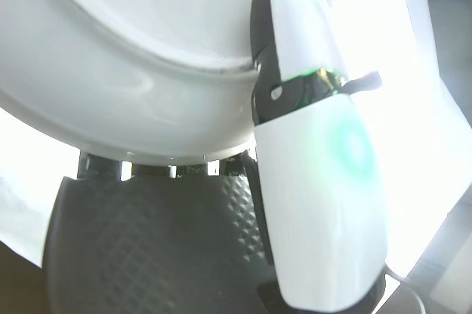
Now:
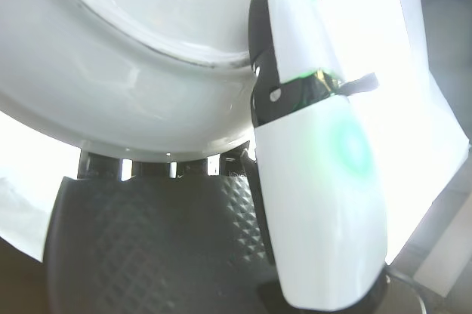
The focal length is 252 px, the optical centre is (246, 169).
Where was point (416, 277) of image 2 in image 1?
[432, 295]
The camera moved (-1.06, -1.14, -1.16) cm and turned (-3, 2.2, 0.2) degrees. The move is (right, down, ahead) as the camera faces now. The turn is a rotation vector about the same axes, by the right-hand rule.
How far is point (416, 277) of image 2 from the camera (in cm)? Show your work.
In image 1: (432, 295)
Lens distortion: too large to triangulate
Estimated depth: about 160.2 cm
